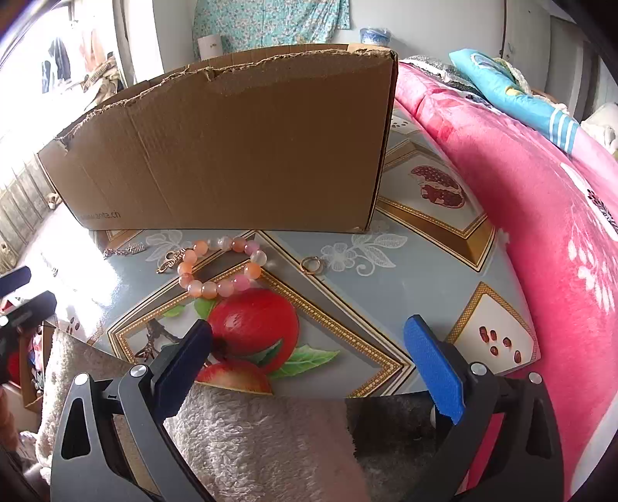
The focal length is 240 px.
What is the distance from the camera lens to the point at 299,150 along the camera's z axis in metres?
0.112

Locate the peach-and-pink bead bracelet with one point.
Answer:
(222, 266)

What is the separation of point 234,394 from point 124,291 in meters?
0.111

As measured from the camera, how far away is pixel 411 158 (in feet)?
0.706

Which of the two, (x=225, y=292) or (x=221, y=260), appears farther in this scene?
(x=221, y=260)

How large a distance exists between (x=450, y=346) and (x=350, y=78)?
11.9 cm

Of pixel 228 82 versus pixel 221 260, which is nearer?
pixel 228 82

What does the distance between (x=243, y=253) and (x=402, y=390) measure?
12.4 centimetres

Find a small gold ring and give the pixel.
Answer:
[312,265]

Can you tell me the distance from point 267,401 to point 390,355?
0.214 feet

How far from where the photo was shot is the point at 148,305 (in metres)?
0.128

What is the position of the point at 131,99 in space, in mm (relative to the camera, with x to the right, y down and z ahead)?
(-95, -85, 80)

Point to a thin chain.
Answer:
(124, 252)

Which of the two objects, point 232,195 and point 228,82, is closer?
point 228,82

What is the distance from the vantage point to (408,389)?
0.312ft

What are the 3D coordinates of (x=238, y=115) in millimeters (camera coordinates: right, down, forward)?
(-33, -67, 96)

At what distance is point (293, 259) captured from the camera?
14.7cm

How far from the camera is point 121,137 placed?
9.9 centimetres

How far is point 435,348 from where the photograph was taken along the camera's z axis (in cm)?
7.8

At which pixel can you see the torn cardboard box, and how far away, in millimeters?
[231, 146], 111 millimeters

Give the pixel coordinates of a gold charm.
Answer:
(169,260)

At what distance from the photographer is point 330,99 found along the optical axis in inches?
3.49

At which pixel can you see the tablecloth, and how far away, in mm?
(386,293), 129 mm
